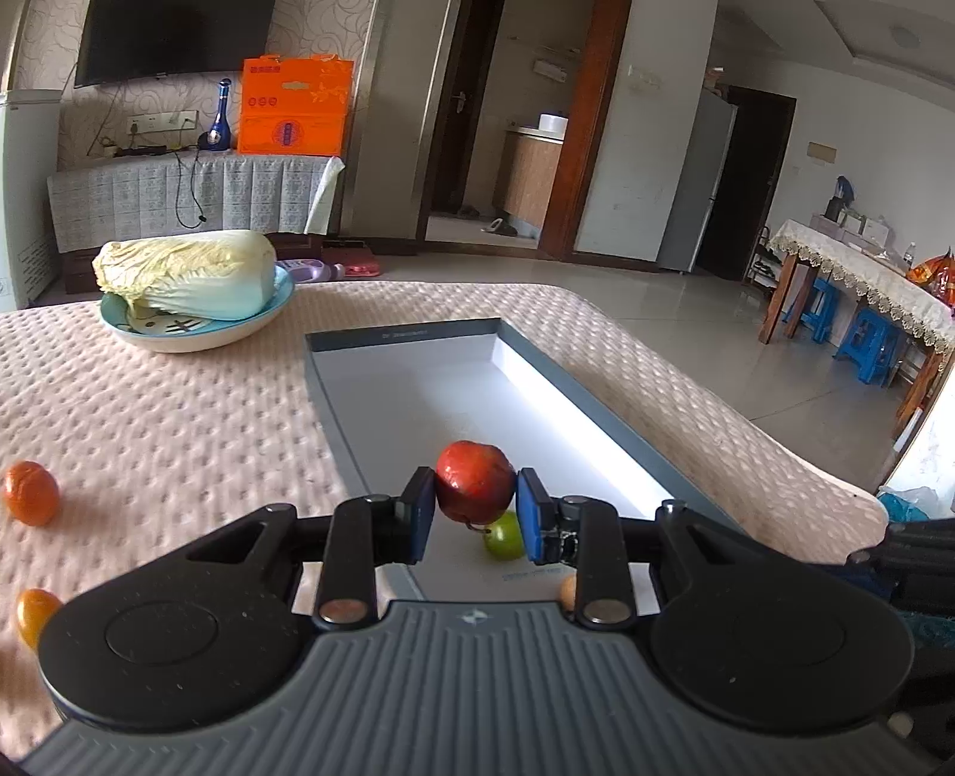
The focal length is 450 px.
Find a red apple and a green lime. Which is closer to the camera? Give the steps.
Red apple: pixel (476, 483), depth: about 14.6 cm
Green lime: pixel (505, 542), depth: about 21.2 cm
Compare the depths: 14.6 < 21.2
Closer to the camera: red apple
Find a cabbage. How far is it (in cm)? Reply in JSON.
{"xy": [220, 276], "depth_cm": 33.6}
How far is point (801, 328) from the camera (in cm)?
291.5
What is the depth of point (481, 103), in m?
3.058
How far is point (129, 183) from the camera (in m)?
1.152
